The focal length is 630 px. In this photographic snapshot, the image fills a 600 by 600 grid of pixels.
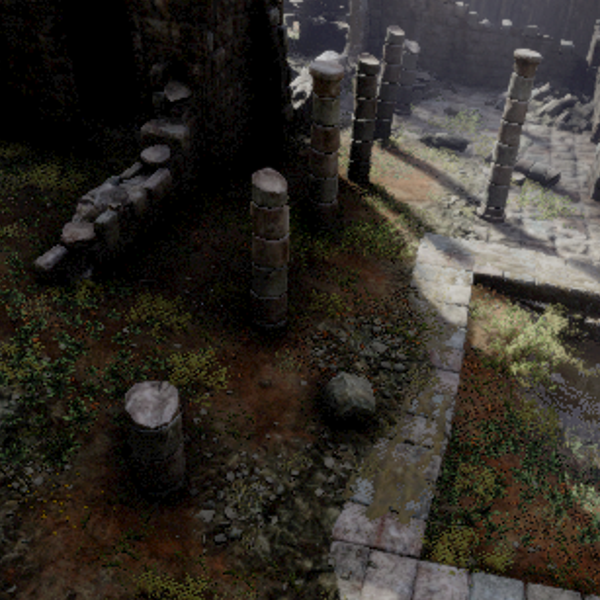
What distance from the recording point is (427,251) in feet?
44.6

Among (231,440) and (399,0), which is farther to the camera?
(399,0)

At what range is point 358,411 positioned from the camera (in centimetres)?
888

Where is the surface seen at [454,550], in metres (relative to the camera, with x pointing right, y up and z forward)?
(2.01, -3.24, 7.67)

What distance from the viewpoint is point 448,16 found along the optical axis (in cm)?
2481

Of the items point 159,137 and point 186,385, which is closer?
point 186,385

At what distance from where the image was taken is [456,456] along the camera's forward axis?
9.12 m

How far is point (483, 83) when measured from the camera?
25670 mm

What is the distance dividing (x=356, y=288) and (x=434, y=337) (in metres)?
1.77

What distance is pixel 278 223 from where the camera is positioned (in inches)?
364

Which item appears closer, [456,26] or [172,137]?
[172,137]

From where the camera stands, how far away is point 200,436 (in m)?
8.55

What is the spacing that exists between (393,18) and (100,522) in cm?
2349

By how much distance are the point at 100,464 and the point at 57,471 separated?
47 cm

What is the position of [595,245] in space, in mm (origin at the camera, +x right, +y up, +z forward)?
(7342, 1346, 14786)

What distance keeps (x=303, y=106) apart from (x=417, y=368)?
11.5m

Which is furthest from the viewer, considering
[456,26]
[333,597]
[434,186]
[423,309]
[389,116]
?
[456,26]

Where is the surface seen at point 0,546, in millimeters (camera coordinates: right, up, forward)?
(-3134, -2654, 6976)

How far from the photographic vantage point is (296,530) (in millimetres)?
7711

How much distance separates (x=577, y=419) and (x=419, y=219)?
6.32m

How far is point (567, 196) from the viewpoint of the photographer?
1605cm

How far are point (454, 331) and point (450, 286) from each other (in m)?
1.40

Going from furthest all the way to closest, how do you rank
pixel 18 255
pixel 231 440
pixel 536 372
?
pixel 536 372, pixel 18 255, pixel 231 440
